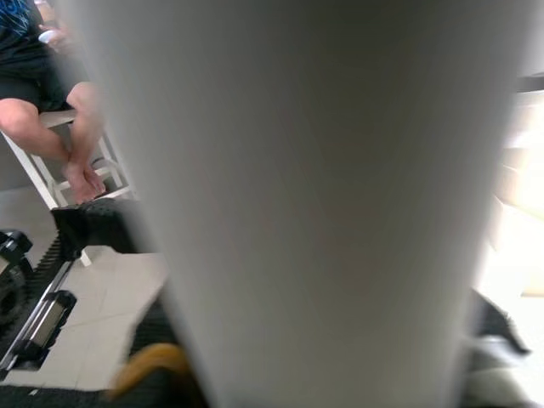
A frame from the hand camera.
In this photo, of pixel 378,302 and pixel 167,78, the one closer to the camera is pixel 167,78.
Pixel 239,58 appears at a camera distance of 0.037 m.
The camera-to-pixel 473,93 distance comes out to 0.037 m.
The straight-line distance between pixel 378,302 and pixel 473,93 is 0.038 m.
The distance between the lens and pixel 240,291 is 0.051 m.
